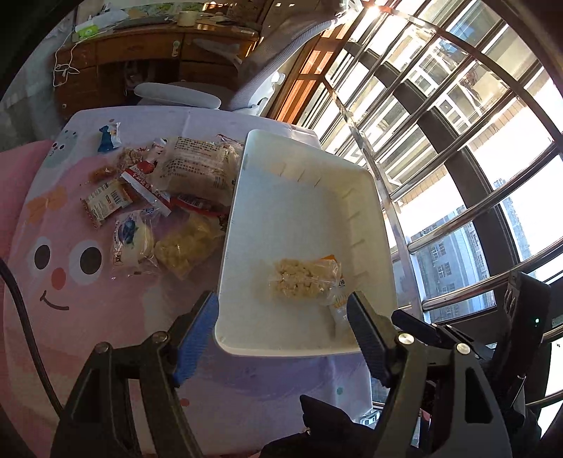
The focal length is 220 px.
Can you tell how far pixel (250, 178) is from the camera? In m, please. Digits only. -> 0.375
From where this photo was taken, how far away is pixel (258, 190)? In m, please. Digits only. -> 0.370
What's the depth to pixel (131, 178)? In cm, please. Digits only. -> 24.5
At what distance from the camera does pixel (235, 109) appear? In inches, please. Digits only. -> 21.4
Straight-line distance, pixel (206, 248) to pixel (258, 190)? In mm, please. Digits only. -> 151
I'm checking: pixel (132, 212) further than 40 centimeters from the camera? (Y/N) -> N
